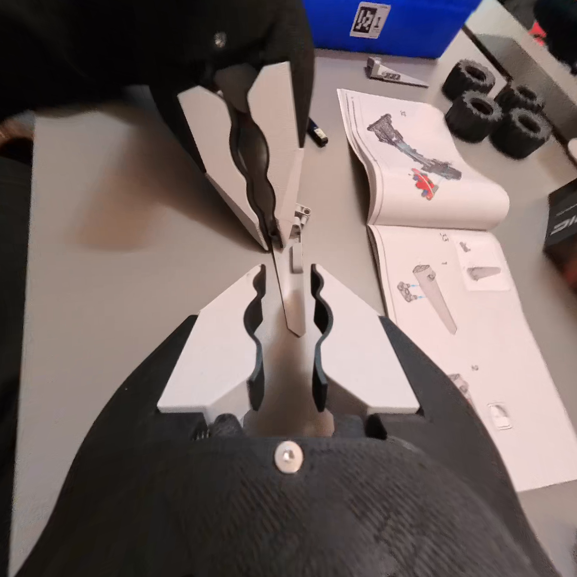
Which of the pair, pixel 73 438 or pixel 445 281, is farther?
pixel 445 281

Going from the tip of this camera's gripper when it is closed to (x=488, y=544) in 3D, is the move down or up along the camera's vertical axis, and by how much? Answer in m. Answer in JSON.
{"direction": "down", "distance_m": 0.056}

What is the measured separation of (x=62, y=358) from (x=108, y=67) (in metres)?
0.228

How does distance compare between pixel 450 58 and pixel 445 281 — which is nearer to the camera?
pixel 445 281

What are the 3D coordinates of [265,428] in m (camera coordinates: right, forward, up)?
(-0.013, 0.140, -0.081)

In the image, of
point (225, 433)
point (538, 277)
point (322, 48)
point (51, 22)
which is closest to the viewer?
point (225, 433)

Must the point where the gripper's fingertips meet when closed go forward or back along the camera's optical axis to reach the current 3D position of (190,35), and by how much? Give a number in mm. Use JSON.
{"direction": "back", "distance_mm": 31}

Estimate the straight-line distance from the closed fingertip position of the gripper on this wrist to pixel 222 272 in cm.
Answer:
5.0

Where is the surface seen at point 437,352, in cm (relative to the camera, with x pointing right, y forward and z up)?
(10.9, 17.7, -4.7)

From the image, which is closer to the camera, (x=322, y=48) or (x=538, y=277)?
(x=538, y=277)

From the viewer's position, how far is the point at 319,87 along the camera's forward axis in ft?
0.897

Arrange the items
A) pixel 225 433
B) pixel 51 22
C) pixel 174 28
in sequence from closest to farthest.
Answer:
1. pixel 225 433
2. pixel 174 28
3. pixel 51 22

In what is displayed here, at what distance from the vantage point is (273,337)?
16.1 centimetres

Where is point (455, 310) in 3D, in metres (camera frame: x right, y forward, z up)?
(0.133, 0.193, -0.017)

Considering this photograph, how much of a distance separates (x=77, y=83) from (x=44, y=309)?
0.192 metres

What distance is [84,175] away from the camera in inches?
7.04

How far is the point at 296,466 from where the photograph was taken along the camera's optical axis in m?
0.050

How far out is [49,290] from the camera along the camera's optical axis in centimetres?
14.6

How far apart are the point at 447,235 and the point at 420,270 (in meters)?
0.051

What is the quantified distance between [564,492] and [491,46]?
0.607m

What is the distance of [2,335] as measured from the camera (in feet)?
0.500

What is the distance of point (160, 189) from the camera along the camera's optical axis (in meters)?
0.186

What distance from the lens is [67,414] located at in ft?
0.412

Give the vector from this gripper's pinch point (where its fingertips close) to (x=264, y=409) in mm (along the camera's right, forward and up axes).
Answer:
(-15, -9, -86)

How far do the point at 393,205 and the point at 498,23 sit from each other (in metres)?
0.573

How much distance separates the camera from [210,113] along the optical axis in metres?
0.139

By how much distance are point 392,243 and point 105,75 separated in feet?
0.907
